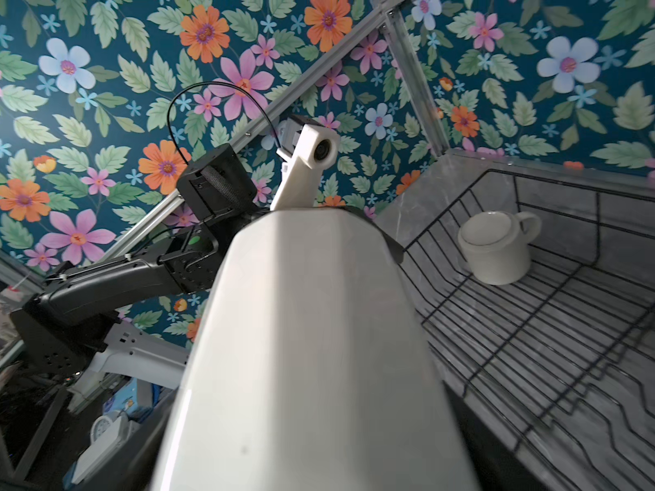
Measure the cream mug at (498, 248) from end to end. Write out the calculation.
Actual size: about 11.1 cm
Edges: (497, 285), (500, 210)
Size in the image = sqrt((500 - 497)^2 + (285 - 210)^2) = 75 px
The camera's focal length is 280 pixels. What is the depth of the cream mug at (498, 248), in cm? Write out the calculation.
Distance = focal length * actual size / size in the image = 280 * 11.1 / 75 = 41.4 cm
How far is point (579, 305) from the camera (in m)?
0.381
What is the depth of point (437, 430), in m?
0.070
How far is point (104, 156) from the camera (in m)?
0.624
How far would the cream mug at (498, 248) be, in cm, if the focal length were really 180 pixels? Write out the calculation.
Distance = focal length * actual size / size in the image = 180 * 11.1 / 75 = 26.6 cm
